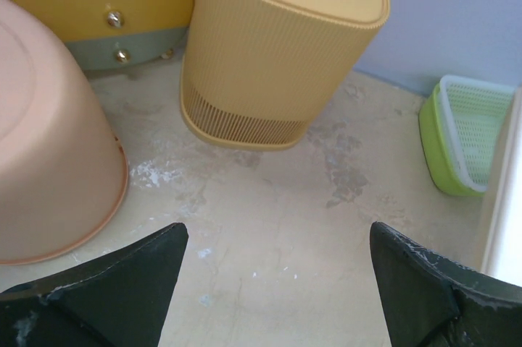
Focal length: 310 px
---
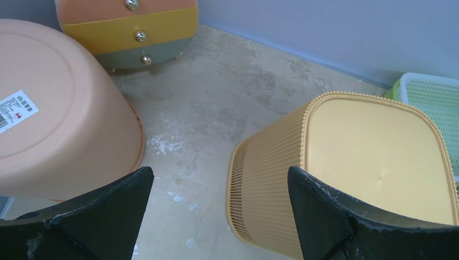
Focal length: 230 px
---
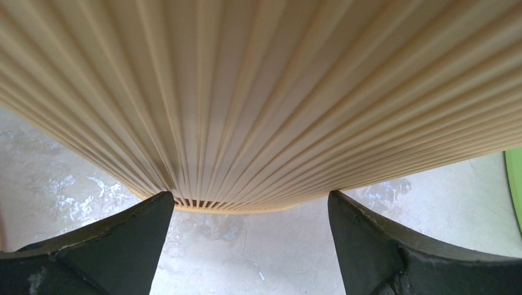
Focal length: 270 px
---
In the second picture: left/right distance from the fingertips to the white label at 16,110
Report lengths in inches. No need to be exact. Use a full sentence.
To line the gripper up with the white label at 16,110, it needs to move 9 in left.
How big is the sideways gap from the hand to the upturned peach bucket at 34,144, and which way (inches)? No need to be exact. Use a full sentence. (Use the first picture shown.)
Seen from the wrist camera, the upturned peach bucket at 34,144 is offset from the fingertips by 8 in left.
